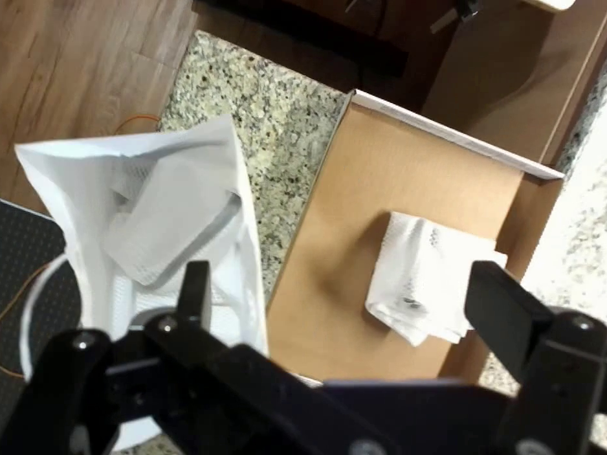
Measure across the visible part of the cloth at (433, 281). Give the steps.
True span ≈ 16.7 cm
Endpoints: (413, 346), (451, 228)
Span in pixels = √((451 − 413)² + (346 − 228)²) = 124 px
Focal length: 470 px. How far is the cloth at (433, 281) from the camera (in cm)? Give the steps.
Depth = focal length × true span / span in pixels = 470 × 16.7 / 124 = 63.3 cm
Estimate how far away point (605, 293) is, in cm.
72.4
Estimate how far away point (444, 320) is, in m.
0.614
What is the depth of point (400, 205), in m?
0.674
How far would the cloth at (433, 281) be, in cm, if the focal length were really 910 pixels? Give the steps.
Depth = focal length × true span / span in pixels = 910 × 16.7 / 124 = 122.6 cm
